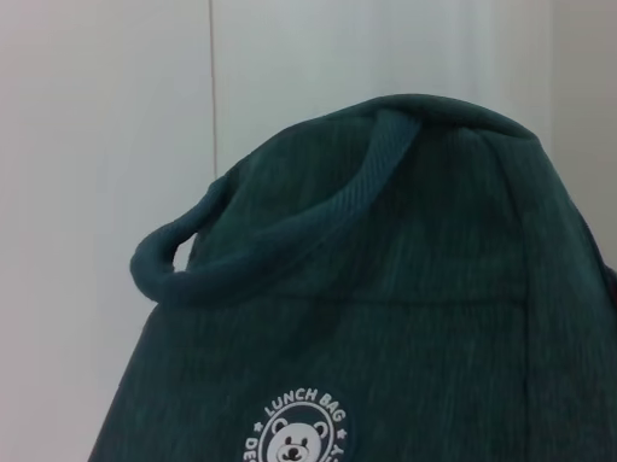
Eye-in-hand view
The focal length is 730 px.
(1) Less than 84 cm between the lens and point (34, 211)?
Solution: yes
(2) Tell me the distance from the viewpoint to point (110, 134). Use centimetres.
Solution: 56.1 cm
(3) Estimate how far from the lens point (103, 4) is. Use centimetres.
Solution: 55.4 cm
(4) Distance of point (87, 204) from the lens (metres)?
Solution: 0.546 m
